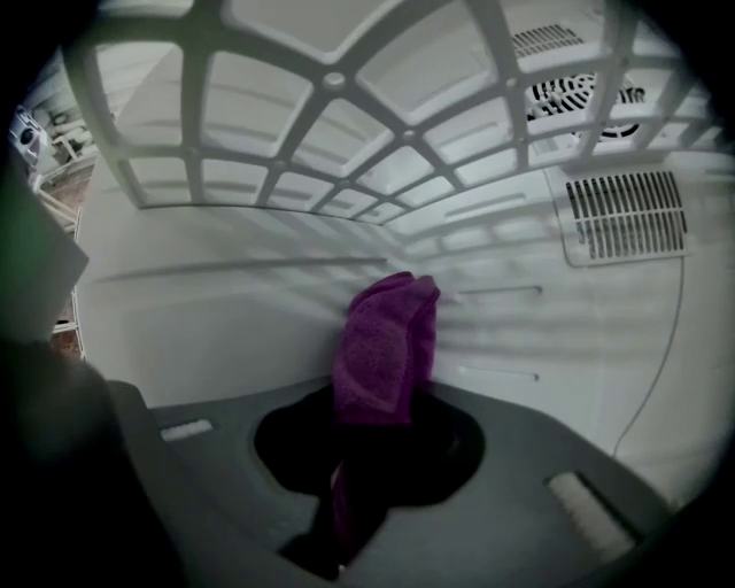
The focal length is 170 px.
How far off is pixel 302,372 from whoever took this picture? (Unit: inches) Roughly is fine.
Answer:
Pixel 302,372 sits about 3 in away.
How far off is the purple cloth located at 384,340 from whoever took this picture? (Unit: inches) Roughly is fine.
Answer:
The purple cloth located at 384,340 sits about 3 in away.
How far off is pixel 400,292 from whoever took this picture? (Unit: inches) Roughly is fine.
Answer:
Pixel 400,292 sits about 4 in away.
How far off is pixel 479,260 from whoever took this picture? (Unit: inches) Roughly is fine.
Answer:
Pixel 479,260 sits about 4 in away.
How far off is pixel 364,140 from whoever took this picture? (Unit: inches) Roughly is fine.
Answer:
Pixel 364,140 sits about 5 in away.
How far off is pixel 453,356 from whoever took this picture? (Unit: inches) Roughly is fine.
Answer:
Pixel 453,356 sits about 5 in away.
